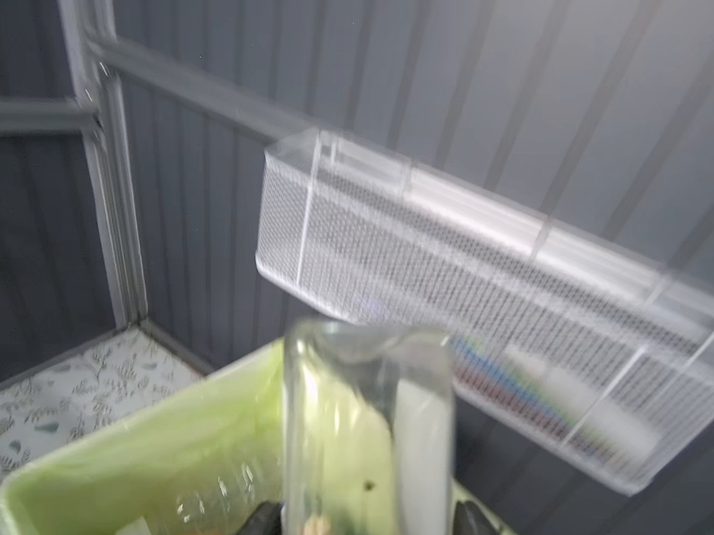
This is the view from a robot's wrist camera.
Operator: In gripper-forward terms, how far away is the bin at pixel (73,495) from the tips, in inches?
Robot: 4.0 in
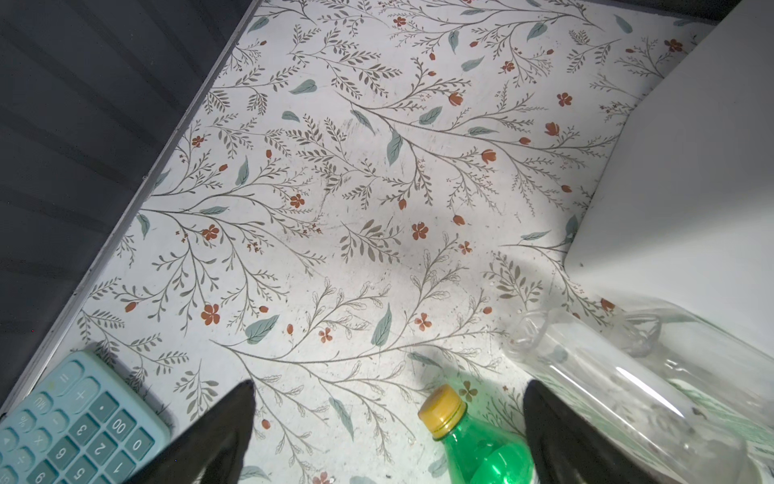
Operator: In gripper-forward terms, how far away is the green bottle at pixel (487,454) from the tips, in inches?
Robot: 1.4 in
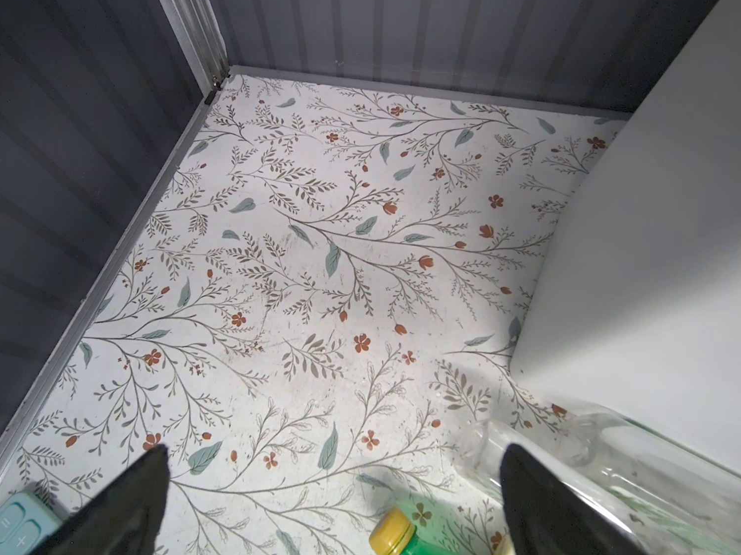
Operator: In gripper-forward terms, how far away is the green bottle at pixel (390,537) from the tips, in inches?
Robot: 2.5 in
